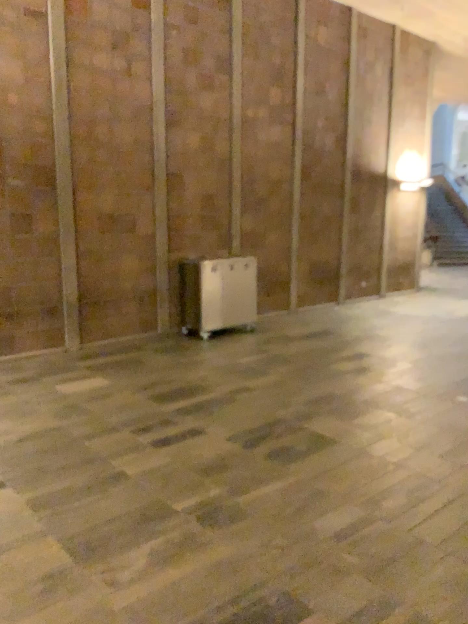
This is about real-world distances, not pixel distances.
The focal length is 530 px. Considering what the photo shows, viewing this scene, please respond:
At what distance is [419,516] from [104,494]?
1709 millimetres

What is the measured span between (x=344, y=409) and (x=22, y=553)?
262cm

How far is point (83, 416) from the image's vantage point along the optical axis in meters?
4.04

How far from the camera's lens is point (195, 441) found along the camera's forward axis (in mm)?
3646

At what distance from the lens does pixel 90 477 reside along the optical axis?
3129mm

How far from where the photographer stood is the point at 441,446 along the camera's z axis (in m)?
3.60

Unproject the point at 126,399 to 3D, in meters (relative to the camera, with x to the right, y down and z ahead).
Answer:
(-0.91, 0.76, 4.43)

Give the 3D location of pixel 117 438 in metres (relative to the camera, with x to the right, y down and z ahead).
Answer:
(-0.82, 0.90, 3.67)

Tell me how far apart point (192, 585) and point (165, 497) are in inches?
28.6

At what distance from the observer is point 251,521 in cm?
269

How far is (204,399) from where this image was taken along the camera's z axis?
447 cm

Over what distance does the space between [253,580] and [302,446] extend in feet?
4.56

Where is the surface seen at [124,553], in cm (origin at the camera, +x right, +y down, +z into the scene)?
(-51, 113, 244)

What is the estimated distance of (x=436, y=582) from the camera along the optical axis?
2266mm

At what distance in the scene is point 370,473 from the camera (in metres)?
3.22

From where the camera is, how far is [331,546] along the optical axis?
8.23 ft
